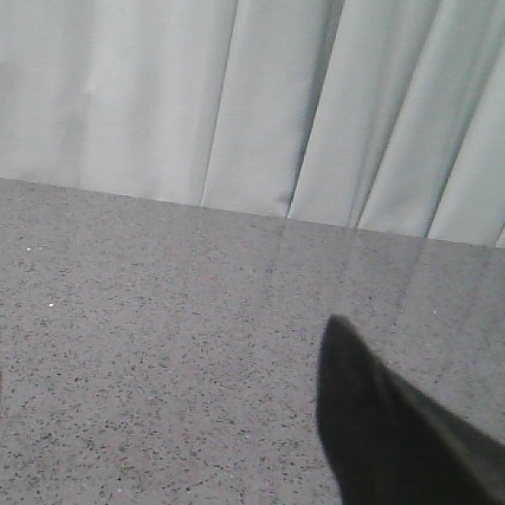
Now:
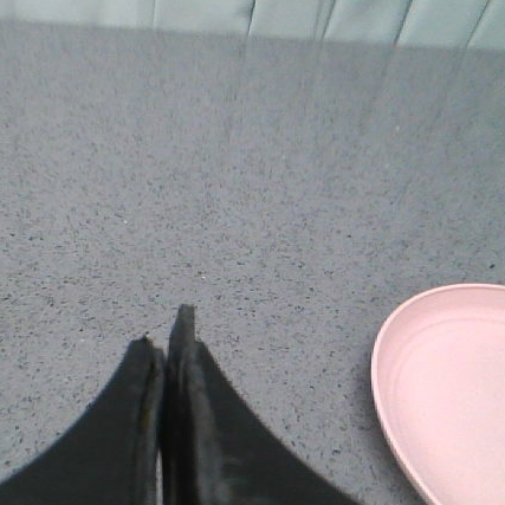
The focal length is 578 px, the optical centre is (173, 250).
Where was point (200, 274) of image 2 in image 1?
[243, 433]
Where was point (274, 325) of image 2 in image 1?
[322, 496]
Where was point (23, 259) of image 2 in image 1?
[66, 399]
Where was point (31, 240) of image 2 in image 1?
[76, 381]
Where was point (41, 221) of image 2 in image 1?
[88, 364]
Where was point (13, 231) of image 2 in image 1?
[60, 370]
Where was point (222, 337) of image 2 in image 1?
[267, 503]
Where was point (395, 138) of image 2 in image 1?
[434, 321]
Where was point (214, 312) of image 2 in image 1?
[258, 475]
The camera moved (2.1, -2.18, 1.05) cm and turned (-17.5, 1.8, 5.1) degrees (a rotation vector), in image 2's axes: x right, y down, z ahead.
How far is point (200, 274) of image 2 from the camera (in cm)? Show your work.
Match in image 1: (243, 433)
Lens distortion: small
Corrected for the turn = (243, 433) rotated by (17.5, -1.8, -5.1) degrees = (229, 245)
Shift in x = 229 - 200 = 29 px
Pixels from centre = 229 - 173 = 56 px
Depth = (focal length * move right - pixels from centre * move ahead) / shift = (578 * 2.1 - 56 * 1.05) / 29 = (1213.8 - 58.8) / 29 = 1155 / 29 = 39.8 cm
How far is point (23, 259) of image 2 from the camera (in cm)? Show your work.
Match in image 1: (66, 399)
Lens distortion: small
Corrected for the turn = (66, 399) rotated by (17.5, -1.8, -5.1) degrees = (56, 229)
Shift in x = 56 - 23 = 33 px
Pixels from centre = 56 - 173 = -117 px
Depth = (focal length * move right - pixels from centre * move ahead) / shift = (578 * 2.1 - (-117) * 1.05) / 33 = (1213.8 - (-122.85)) / 33 = 1336.65 / 33 = 40.5 cm
